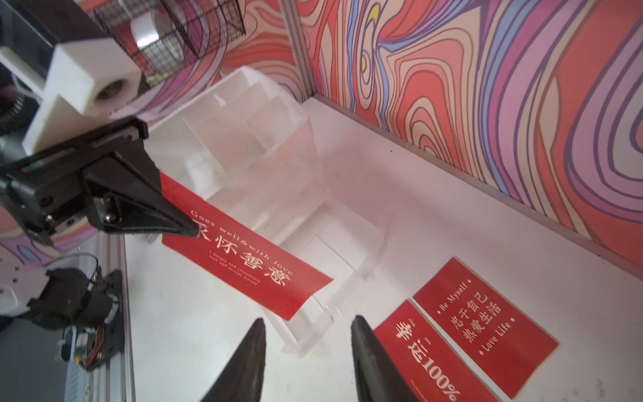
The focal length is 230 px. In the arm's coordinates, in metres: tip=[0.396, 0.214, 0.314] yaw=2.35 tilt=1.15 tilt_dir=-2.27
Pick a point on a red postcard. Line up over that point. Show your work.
Red postcard: at (235, 254)
Where the gripper would land: (354, 377)
Error right in the image ≈ -0.082 m
Error up in the image ≈ 0.070 m
Image right, in the arm's axes = (cos(yaw), sin(yaw)) = (cos(2.35), sin(2.35)) = (-0.703, 0.711)
Image up, in the arm's axes = (-sin(yaw), cos(yaw)) = (-0.711, -0.703)
Move = error right × image right + error up × image up = -0.082 × (-0.703, 0.711) + 0.070 × (-0.711, -0.703) = (0.008, -0.108) m
New position = tip + move = (0.396, 0.214) + (0.008, -0.108) = (0.404, 0.106) m
Length of the move = √(0.008² + (-0.108)²) = 0.108 m
Lined up already (within 0.02 m)? 0.108 ≥ 0.02, so no
